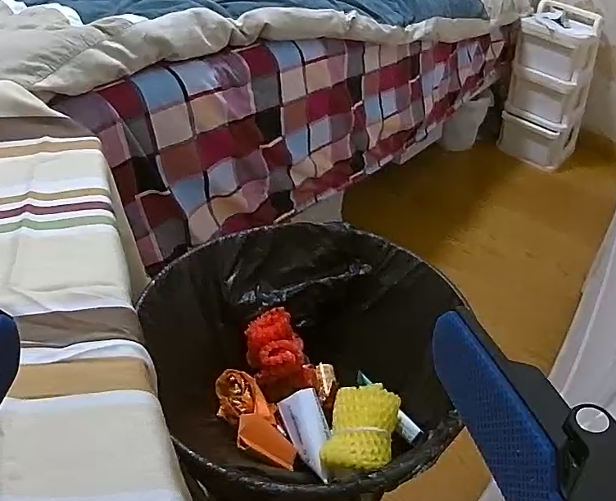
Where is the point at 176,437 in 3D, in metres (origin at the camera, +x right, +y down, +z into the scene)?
(-0.084, 0.129, 0.319)

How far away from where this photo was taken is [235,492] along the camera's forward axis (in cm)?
29.6

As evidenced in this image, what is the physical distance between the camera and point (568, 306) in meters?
1.227

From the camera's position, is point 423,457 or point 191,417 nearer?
point 423,457

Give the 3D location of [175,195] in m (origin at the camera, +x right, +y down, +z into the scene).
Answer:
(-0.200, -0.082, 0.744)

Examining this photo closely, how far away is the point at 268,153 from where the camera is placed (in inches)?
34.67

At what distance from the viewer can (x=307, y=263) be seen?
1.602 feet

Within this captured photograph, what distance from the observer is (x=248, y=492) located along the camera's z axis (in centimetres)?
28.3

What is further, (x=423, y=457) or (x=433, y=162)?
(x=433, y=162)

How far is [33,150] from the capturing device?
0.426m

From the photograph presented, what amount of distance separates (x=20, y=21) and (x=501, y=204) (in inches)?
57.44

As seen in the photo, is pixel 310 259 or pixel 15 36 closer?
pixel 310 259

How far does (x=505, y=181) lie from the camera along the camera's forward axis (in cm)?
169.8

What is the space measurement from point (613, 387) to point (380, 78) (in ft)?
3.075

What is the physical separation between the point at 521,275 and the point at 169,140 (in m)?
1.041

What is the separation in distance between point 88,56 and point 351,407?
0.517m

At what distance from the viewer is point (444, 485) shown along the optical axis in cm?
84.9

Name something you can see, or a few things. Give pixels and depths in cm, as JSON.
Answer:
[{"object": "trash", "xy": [310, 403], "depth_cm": 41.2}, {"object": "bin", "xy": [391, 292], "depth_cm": 46.4}]
